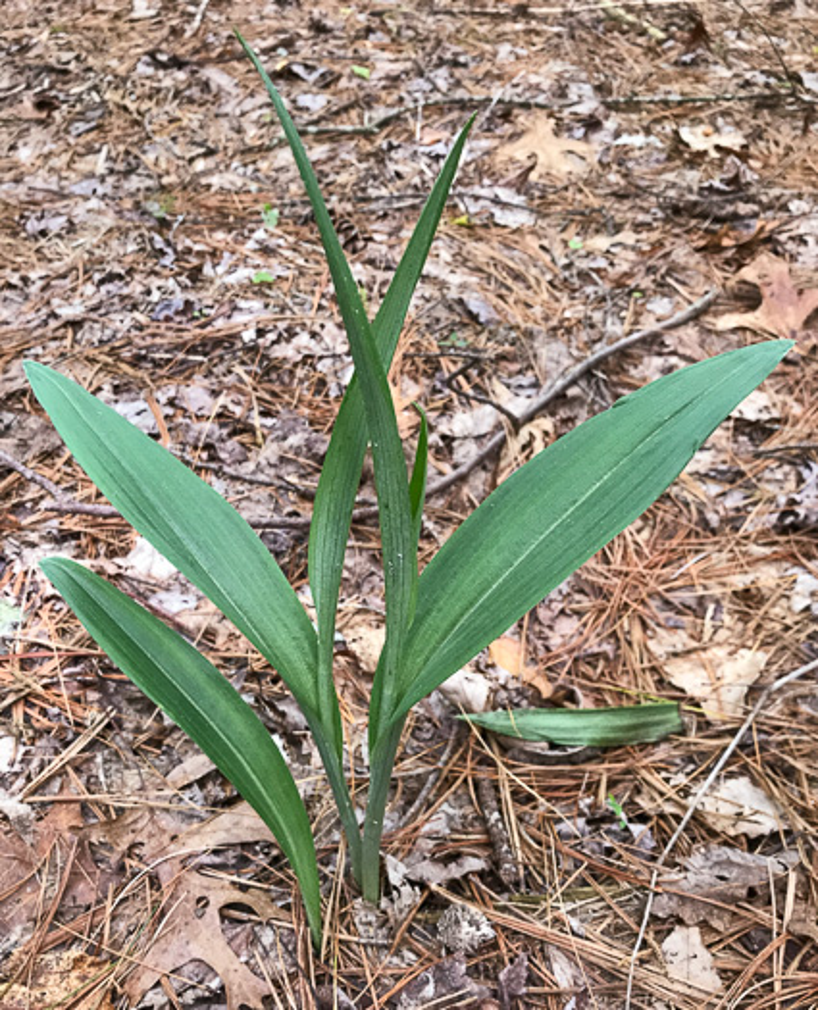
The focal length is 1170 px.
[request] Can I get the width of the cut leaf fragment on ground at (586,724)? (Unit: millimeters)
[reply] About 15 millimeters, judging by the image.
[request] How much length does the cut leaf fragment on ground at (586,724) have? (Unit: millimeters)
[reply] I'd say 86 millimeters.
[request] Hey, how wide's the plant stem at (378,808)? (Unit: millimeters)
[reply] Best guess: 6 millimeters.
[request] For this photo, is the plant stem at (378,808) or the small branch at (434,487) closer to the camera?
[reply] It's the plant stem.
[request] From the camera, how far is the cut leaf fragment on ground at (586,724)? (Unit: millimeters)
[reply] It's 473 millimeters away.
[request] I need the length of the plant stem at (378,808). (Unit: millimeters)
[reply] 60 millimeters end to end.
